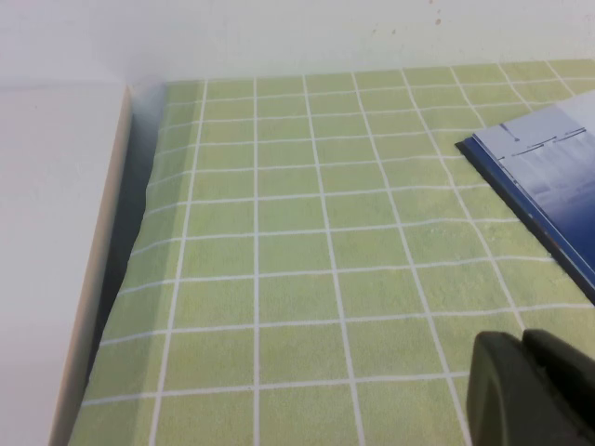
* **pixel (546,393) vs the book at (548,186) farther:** The book at (548,186)
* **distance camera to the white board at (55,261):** 38.1 cm
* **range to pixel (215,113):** 54.1 cm
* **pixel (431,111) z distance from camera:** 53.5 cm
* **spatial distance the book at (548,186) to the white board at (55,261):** 35.9 cm
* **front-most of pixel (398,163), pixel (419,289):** Pixel (419,289)
